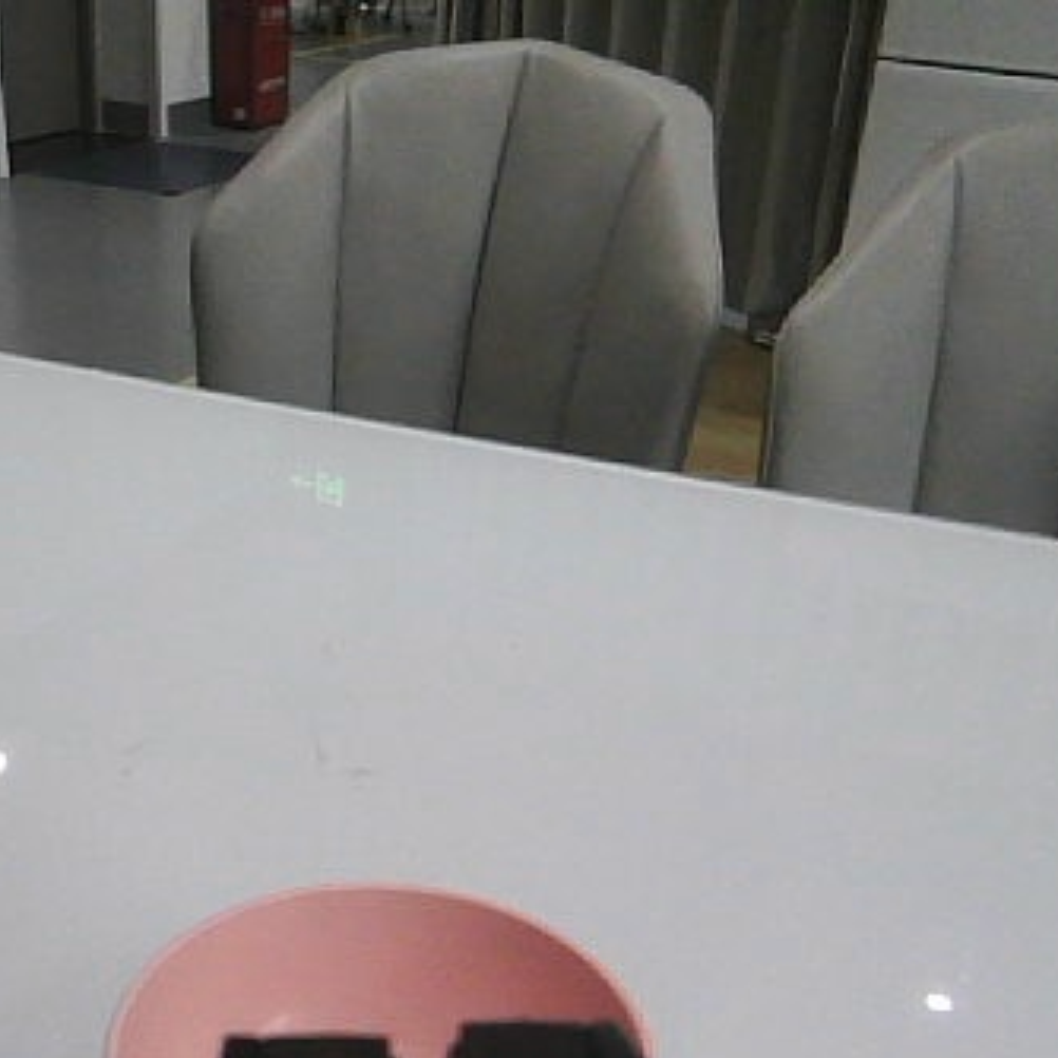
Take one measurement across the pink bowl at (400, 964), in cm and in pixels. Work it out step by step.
Actual size: about 13.1 cm
Opposite edges: (110, 1052), (607, 973)
Apparent size = sqrt((607 - 110)^2 + (1052 - 973)^2) = 503 px
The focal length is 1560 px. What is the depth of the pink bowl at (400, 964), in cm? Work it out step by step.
Depth = focal length * actual size / apparent size = 1560 * 13.1 / 503 = 40.6 cm
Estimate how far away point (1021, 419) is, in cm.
120.6
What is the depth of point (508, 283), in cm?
135.8
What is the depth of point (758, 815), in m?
0.59
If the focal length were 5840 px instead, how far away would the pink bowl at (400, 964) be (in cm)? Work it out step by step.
Depth = focal length * actual size / apparent size = 5840 * 13.1 / 503 = 152.1 cm
